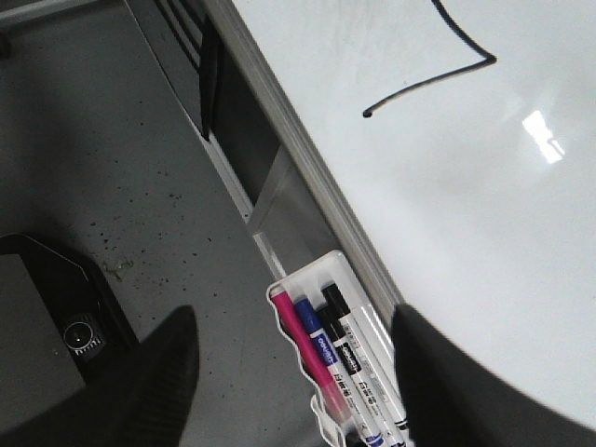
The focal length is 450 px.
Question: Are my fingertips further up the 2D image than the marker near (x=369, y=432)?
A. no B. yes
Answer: B

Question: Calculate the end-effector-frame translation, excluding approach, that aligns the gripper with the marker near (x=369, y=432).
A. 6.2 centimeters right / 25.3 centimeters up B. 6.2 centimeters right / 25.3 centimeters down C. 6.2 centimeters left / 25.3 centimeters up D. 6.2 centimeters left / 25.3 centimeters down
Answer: B

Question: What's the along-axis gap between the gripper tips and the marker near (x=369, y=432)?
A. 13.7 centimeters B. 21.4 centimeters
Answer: B

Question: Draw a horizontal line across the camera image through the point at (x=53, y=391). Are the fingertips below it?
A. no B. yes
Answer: A

